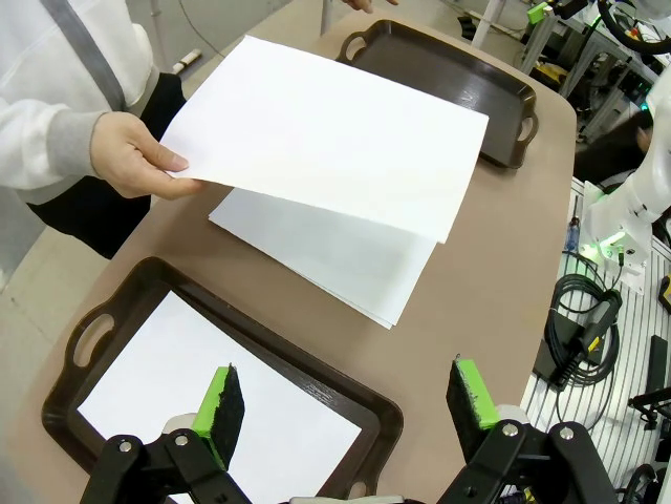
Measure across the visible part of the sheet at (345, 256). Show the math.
Physical size ≈ 30.2 cm
Edge pixels: (217, 207), (415, 283)
Apparent size = √((415 - 217)² + (283 - 207)²) = 212 px
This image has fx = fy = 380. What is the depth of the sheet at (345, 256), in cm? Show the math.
Distance = focal length · physical size / apparent size = 380 · 30.2 / 212 = 54.1 cm
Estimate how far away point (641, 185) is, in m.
0.59
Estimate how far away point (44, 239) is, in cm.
137.1
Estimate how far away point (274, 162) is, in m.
0.36
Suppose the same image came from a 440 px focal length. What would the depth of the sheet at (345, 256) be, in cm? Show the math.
Distance = focal length · physical size / apparent size = 440 · 30.2 / 212 = 62.7 cm
